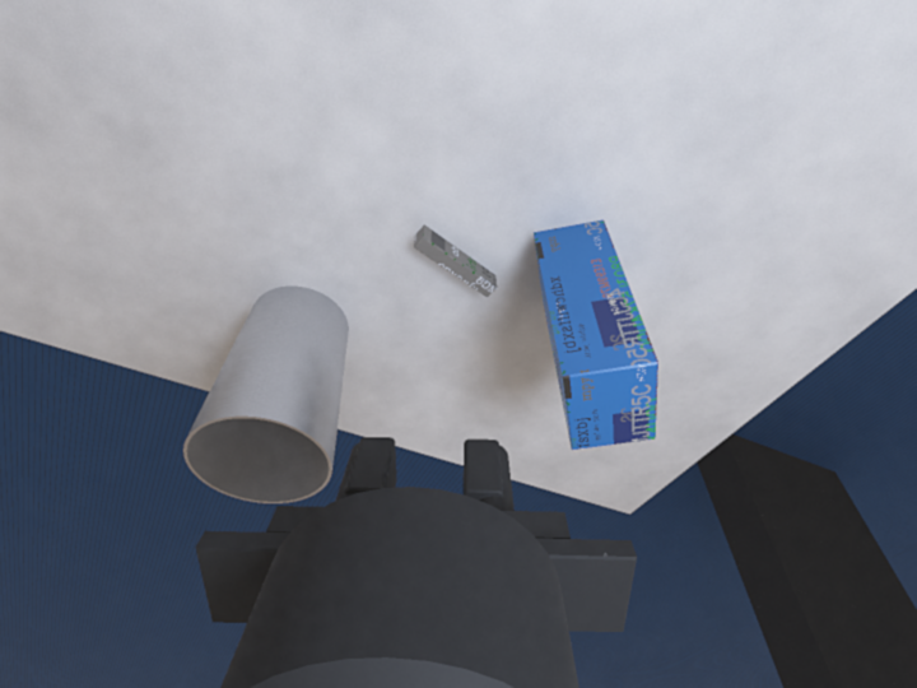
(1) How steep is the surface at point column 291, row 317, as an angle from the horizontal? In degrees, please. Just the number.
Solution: 87
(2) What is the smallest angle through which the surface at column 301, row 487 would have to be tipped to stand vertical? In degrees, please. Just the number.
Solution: 2
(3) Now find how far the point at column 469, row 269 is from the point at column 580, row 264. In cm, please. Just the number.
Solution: 7
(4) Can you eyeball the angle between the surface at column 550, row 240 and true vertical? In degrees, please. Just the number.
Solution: 0
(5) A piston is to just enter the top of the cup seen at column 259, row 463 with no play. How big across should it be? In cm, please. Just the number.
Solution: 8
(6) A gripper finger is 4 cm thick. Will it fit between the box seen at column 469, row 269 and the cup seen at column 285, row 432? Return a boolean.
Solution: True
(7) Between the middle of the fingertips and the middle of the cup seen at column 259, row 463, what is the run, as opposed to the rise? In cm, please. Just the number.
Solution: 16
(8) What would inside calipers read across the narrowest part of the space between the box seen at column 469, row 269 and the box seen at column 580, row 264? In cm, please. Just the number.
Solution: 3
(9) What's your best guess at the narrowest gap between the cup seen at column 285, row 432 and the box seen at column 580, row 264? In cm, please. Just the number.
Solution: 13
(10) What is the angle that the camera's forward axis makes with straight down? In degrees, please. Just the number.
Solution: 42
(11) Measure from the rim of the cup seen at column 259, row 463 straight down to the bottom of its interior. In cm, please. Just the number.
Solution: 12
